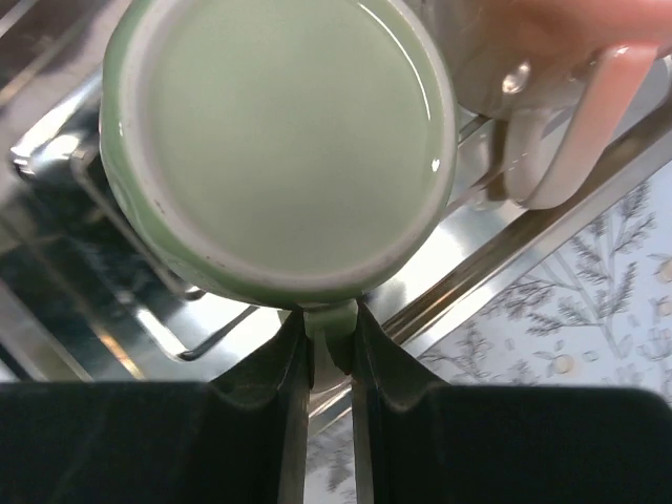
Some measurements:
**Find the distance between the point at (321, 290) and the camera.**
88 mm

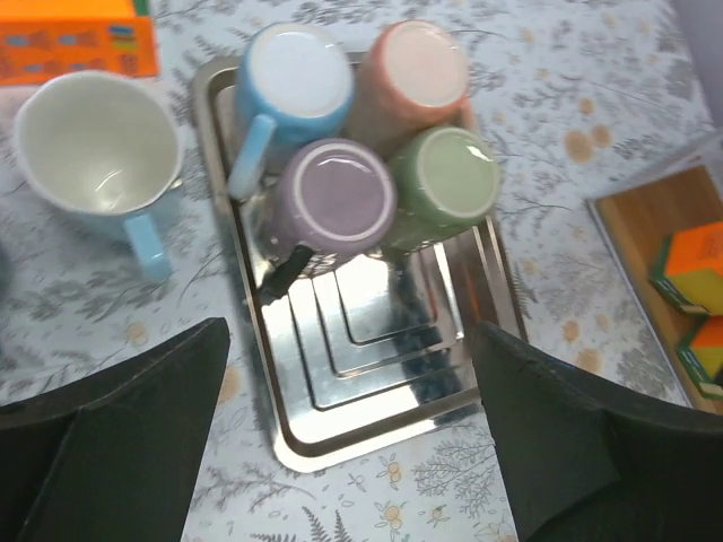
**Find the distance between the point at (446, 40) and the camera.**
346 mm

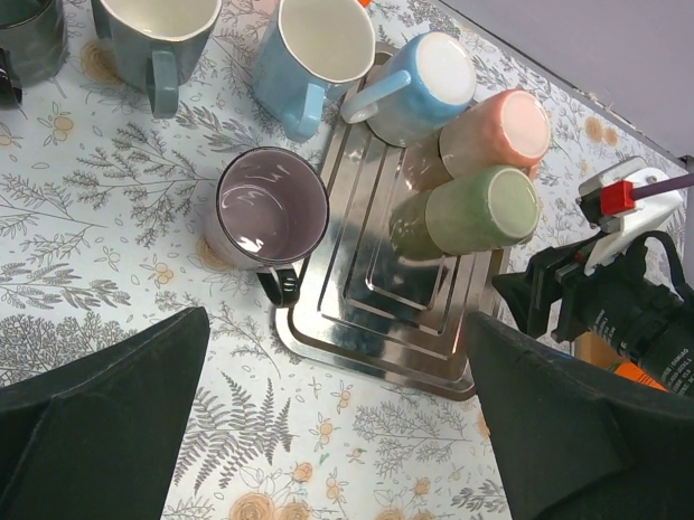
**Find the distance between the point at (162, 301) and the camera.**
366 mm

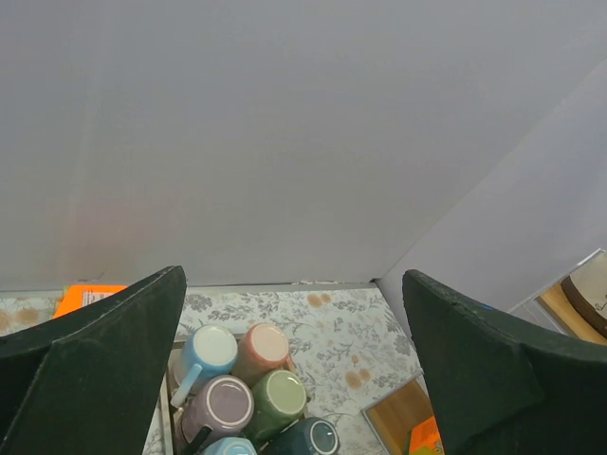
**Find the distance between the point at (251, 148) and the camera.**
580 mm

